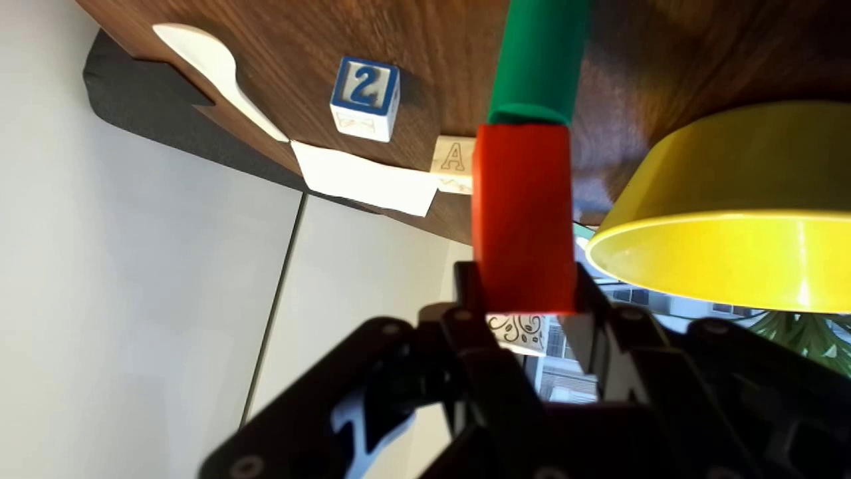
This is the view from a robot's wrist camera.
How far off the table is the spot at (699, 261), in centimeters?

4.6 centimeters.

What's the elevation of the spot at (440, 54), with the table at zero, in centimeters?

0.0 centimeters.

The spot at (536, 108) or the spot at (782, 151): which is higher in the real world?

The spot at (536, 108).

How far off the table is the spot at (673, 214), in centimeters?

6.4 centimeters.

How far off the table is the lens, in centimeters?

13.8 centimeters.

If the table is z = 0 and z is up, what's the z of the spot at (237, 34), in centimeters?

0.0 centimeters.

